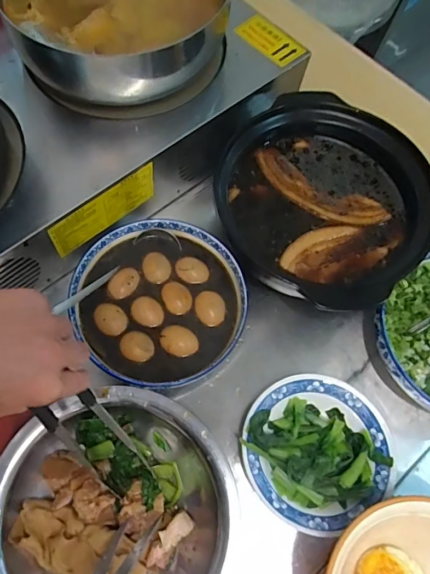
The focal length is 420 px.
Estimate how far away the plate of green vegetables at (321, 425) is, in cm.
50.5
